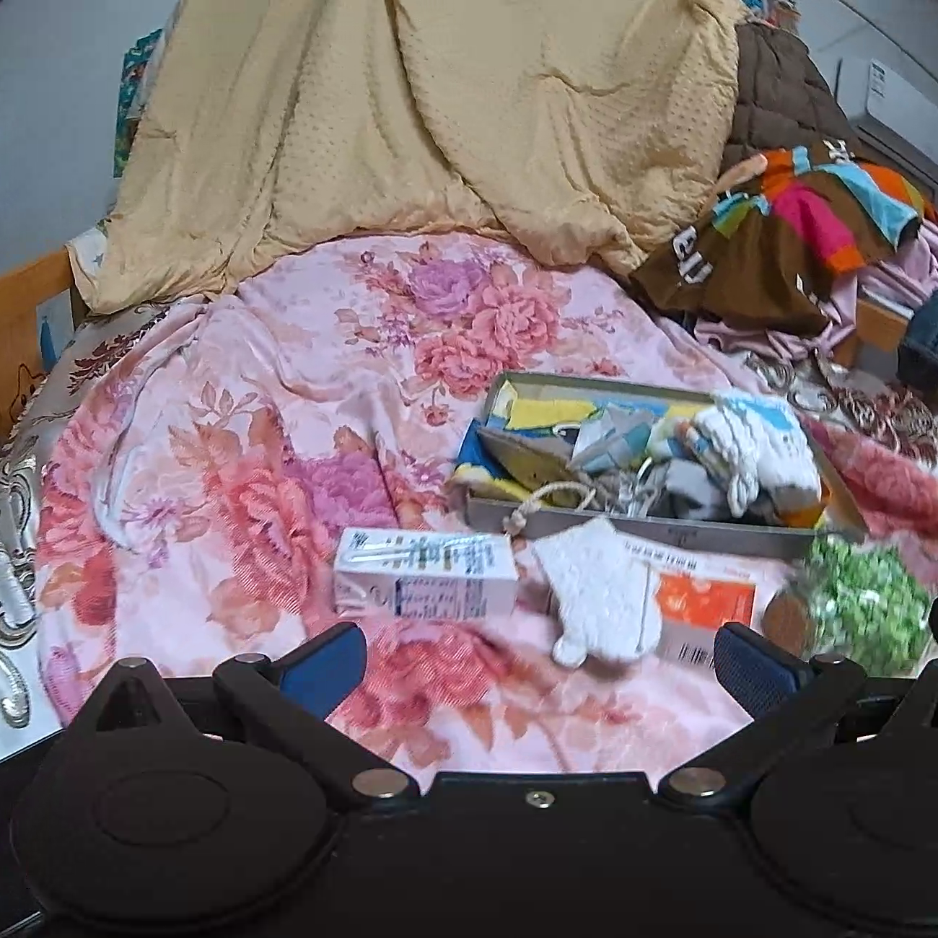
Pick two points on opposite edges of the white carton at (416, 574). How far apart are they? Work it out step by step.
True span ≈ 10.9 cm
Endpoints: (335, 570), (517, 580)
Span in the image = sqrt((517 - 335)^2 + (580 - 570)^2) = 182 px
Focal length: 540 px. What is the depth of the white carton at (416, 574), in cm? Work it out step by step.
Depth = focal length * true span / span in the image = 540 * 10.9 / 182 = 32.3 cm
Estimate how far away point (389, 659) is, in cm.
26.7
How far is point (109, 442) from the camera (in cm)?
27.4
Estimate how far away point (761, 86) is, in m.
0.726
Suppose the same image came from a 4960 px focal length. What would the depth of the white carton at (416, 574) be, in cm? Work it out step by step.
Depth = focal length * true span / span in the image = 4960 * 10.9 / 182 = 297.1 cm
